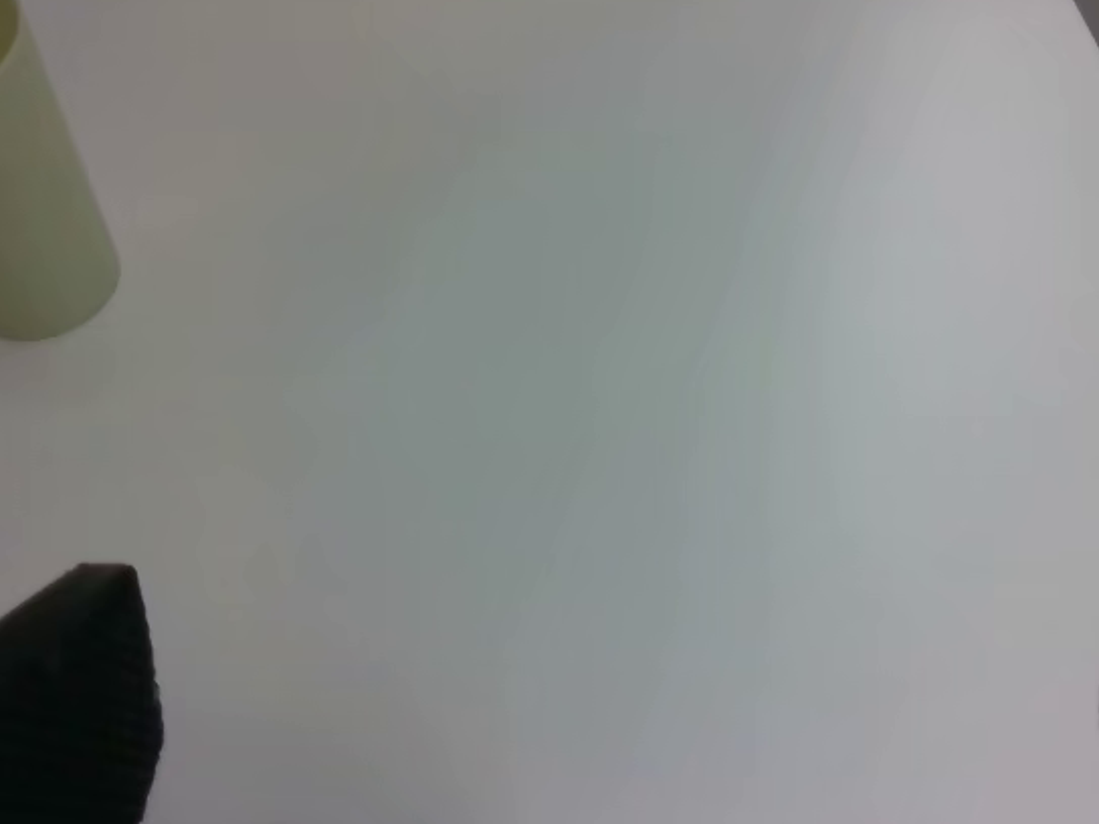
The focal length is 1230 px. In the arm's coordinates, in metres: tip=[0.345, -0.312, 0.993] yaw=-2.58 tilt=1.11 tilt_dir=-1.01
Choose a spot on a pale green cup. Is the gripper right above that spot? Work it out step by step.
Pale green cup: pixel (33, 176)
Going straight down, the gripper lands: below the picture
Offset right in the picture ≈ -0.172 m
Offset up in the picture ≈ 0.244 m
Picture right, in the arm's axes = (cos(yaw), sin(yaw)) = (cos(-2.58), sin(-2.58)) = (-0.846, -0.533)
Picture up, in the arm's axes = (-sin(yaw), cos(yaw)) = (0.533, -0.846)
Move = offset right × picture right + offset up × picture up = -0.172 × (-0.846, -0.533) + 0.244 × (0.533, -0.846) = (0.276, -0.115) m
Goal = tip + move = (0.345, -0.312) + (0.276, -0.115) = (0.621, -0.427) m
Distance to move = √(0.276² + (-0.115)²) = 0.299 m
Lined up (within 0.02 m)? 0.299 ≥ 0.02, so no
